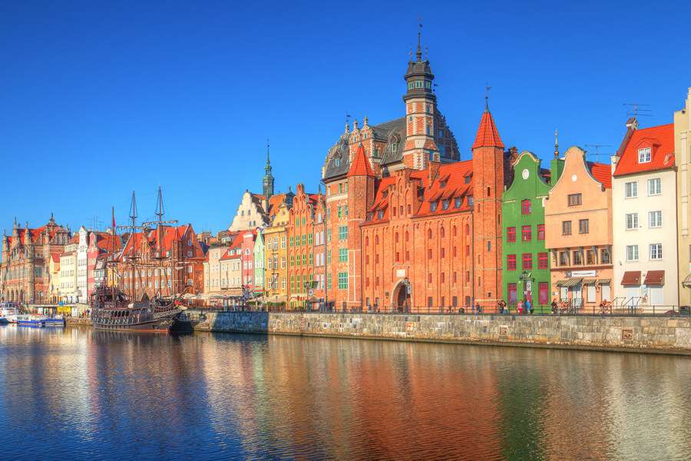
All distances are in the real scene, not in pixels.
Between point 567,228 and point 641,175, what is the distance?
28.6 feet

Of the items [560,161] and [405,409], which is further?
[560,161]

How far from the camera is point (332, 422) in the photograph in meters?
38.6

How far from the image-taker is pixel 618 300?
70.3 metres

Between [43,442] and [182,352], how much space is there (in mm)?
42320

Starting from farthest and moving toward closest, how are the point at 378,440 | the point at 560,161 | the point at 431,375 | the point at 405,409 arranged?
the point at 560,161
the point at 431,375
the point at 405,409
the point at 378,440

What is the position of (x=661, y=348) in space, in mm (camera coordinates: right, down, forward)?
(22573, 8420, 57938)

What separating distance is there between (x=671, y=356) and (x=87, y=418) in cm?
3958

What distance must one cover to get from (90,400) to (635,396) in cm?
3034

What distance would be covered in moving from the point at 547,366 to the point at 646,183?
2244 centimetres

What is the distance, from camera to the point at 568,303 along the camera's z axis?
7250 centimetres

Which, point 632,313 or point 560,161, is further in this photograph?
point 560,161

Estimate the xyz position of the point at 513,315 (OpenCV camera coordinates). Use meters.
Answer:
(14.31, 7.24, 69.19)

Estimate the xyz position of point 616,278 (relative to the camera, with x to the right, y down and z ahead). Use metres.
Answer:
(23.74, 4.20, 70.94)

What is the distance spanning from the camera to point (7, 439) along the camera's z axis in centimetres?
3669

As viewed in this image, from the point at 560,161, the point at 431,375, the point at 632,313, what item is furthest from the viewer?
the point at 560,161

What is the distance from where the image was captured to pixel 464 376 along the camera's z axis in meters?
52.2

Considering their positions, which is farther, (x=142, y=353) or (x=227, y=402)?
(x=142, y=353)

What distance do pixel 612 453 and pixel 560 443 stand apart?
235 centimetres

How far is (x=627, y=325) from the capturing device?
2375 inches

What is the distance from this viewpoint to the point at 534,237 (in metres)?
79.1

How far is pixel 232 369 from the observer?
200ft

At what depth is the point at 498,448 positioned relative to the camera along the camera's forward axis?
32938 mm
